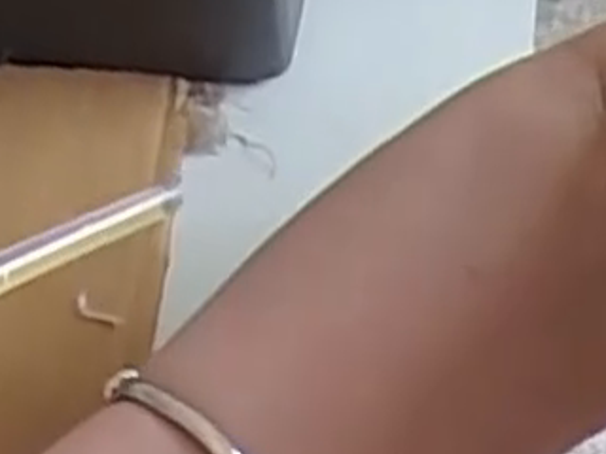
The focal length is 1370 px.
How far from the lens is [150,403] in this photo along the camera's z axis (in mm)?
264

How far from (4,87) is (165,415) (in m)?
0.20

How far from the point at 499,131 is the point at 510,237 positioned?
2.7 centimetres

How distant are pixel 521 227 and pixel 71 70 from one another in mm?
197

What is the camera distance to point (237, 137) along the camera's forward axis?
0.42 metres

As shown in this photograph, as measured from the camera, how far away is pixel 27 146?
16.21 inches

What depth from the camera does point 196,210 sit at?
1.348 ft

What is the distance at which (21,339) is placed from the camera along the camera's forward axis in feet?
1.19

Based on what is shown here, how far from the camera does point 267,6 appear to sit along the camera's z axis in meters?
0.41

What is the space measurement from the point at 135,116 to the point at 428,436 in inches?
7.23

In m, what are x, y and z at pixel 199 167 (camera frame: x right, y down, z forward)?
(-0.031, -0.018, 0.412)

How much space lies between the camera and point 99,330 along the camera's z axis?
370mm

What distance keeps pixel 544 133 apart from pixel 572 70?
0.064ft

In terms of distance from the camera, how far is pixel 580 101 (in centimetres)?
29.4

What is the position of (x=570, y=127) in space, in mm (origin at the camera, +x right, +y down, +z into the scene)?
(56, -21, 290)

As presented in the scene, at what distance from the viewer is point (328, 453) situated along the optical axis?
26.3cm

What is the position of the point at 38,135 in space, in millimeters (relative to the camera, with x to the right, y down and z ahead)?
(-80, -28, 415)
